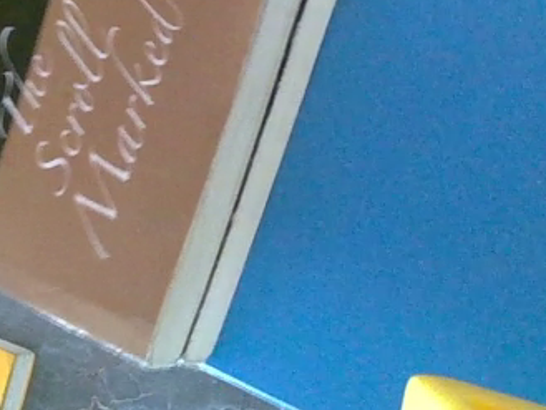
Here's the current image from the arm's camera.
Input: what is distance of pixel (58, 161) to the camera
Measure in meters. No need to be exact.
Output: around 0.16 m
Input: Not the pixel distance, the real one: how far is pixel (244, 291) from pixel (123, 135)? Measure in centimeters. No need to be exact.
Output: around 5 cm
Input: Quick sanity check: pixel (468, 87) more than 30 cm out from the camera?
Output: no
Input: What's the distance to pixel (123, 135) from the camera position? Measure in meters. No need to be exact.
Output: around 0.15 m
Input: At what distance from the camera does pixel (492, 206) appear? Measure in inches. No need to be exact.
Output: around 6 in
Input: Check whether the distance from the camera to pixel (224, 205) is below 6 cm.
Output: no
